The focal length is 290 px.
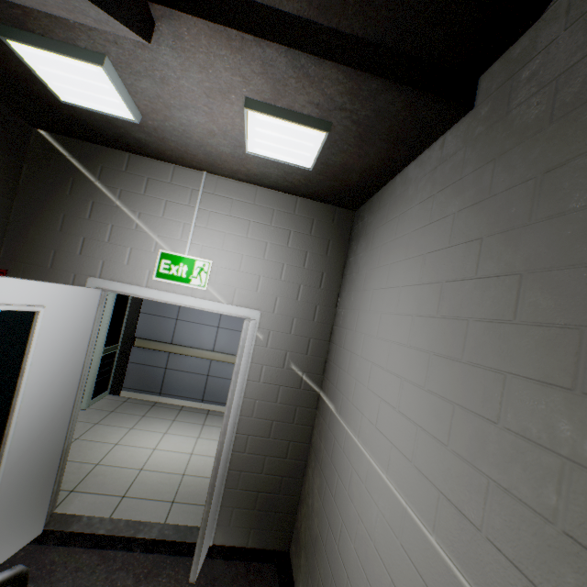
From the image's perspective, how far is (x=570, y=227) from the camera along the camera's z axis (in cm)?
84

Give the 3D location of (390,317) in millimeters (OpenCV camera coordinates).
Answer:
(589, 148, 1787)

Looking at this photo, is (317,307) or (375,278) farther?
(317,307)

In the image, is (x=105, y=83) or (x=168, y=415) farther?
(x=168, y=415)

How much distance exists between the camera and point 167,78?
1622 millimetres

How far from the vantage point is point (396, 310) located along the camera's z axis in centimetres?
173

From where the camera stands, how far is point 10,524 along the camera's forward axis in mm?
2150

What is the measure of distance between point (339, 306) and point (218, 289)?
1165 mm

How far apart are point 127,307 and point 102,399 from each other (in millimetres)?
1686

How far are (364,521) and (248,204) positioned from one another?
2.57 metres

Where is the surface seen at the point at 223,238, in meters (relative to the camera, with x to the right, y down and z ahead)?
(-0.67, -0.52, 2.79)

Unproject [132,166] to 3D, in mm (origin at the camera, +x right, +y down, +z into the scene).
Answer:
(-1474, -1163, 2688)

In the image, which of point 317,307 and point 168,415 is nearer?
point 317,307

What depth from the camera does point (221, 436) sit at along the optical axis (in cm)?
235

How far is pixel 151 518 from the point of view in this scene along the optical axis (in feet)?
9.30

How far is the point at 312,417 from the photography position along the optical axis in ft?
9.37

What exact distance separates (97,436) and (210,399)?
208cm

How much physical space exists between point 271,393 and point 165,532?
1593mm

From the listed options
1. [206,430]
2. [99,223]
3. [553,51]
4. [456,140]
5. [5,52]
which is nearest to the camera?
[553,51]

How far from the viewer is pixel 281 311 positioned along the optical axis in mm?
2844

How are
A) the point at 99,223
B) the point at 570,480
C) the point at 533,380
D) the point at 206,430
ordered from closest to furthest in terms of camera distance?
the point at 570,480
the point at 533,380
the point at 99,223
the point at 206,430

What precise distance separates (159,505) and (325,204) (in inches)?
138

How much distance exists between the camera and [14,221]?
2535 mm
